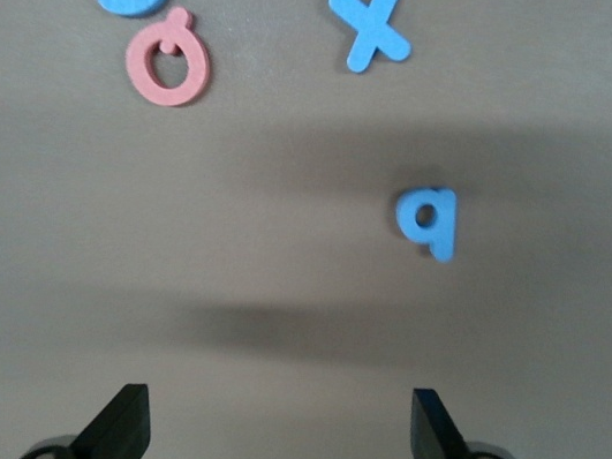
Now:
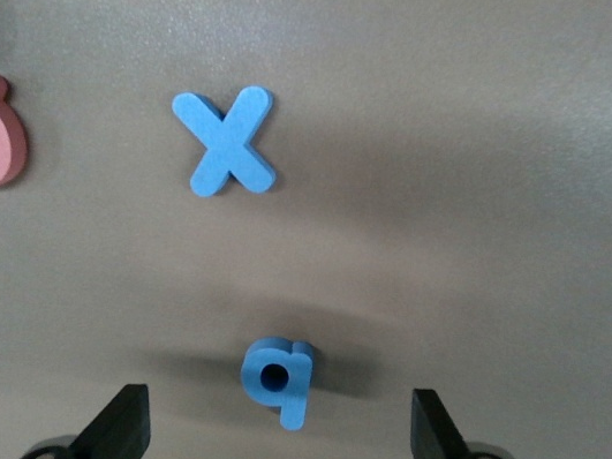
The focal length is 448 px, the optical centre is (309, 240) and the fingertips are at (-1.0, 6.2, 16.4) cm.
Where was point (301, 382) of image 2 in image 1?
[448, 218]
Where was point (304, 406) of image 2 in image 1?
[452, 239]
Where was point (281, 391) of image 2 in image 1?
[432, 228]
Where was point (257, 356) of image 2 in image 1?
[411, 199]
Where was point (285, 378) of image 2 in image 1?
[435, 216]
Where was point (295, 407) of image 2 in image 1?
[445, 241]
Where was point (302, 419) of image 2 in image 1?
[451, 251]
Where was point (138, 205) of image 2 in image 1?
[303, 93]
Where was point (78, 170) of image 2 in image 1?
[253, 73]
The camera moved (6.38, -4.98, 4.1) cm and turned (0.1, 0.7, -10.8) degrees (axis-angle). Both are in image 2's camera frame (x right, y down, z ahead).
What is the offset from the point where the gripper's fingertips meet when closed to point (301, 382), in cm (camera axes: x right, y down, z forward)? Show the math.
Match in image 1: (448, 218)
Lens distortion: small
Without the rotation = (448, 218) rotated by (-0.1, -0.7, 10.8) degrees = (444, 245)
Parallax in x = 444 - 301 = 143 px
Pixels from centre = 444 - 309 = 135 px
Depth = (focal length * move right - pixels from centre * move ahead) / parallax = (448 * 6.38 - 135 * 4.1) / 143 = (2858.24 - 553.5) / 143 = 2304.74 / 143 = 16.1 cm
Right of the camera = (x - centre x) * depth / focal length = (301 - 309) * 16.1 / 448 = -0.3 cm
Down from the camera = (y - centre y) * depth / focal length = (382 - 240) * 16.1 / 448 = 5.1 cm
Offset = (right, down, depth) - fingertips = (-0.3, 5.1, 16.1) - (-1.0, 6.2, 16.4) = (0.7, -1.1, -0.3) cm
Between the fingers? maybe
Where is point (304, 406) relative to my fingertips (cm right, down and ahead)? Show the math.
Match in image 1: (452, 239)
Lens distortion: small
Without the rotation = (452, 239) rotated by (-0.1, -0.7, 10.8) degrees = (444, 266)
Parallax in x = 444 - 304 = 140 px
Pixels from centre = 444 - 309 = 135 px
Depth = (focal length * move right - pixels from centre * move ahead) / parallax = (448 * 6.38 - 135 * 4.1) / 140 = (2858.24 - 553.5) / 140 = 2304.74 / 140 = 16.5 cm
Right of the camera = (x - centre x) * depth / focal length = (304 - 309) * 16.5 / 448 = -0.2 cm
Down from the camera = (y - centre y) * depth / focal length = (406 - 240) * 16.5 / 448 = 6.1 cm
Offset = (right, down, depth) - fingertips = (-0.2, 6.1, 16.5) - (-1.0, 6.2, 16.4) = (0.8, -0.1, 0.1) cm
Between the fingers? yes
